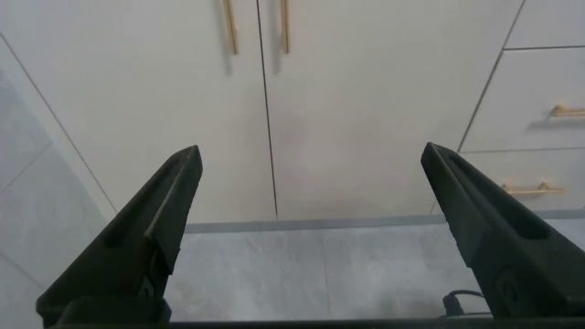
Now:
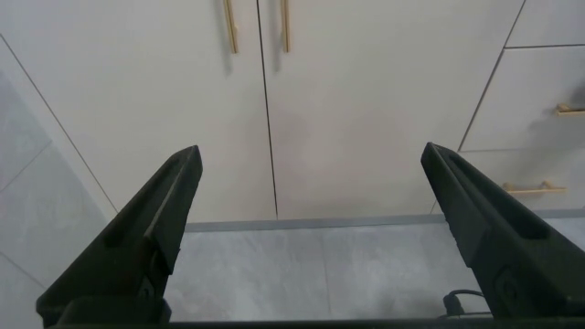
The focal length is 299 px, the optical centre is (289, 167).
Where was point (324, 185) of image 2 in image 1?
[323, 186]
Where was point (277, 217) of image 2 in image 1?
[277, 218]
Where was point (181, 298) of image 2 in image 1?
[181, 298]
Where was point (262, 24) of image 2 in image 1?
[262, 25]
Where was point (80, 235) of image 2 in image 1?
[80, 235]
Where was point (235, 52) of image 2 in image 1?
[235, 53]
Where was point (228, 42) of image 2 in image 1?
[229, 43]
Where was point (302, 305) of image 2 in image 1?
[301, 306]
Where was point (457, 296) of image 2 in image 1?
[456, 296]
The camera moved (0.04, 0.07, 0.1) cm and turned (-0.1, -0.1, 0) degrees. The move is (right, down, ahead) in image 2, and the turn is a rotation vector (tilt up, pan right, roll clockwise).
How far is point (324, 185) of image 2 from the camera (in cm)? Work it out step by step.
Same point in image 1: (323, 186)
Lens distortion: small
Corrected for the turn = (323, 186) rotated by (0.1, 0.1, 0) degrees = (324, 185)
Disparity in x = 324 - 324 = 0 px, too small to triangulate
Estimated depth ≈ 70.5 cm
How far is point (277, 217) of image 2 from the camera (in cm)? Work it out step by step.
Same point in image 1: (277, 218)
Lens distortion: small
Corrected for the turn = (277, 218) rotated by (0.1, 0.1, 0) degrees = (278, 217)
Disparity in x = 278 - 277 = 1 px, too small to triangulate
Estimated depth ≈ 78.0 cm
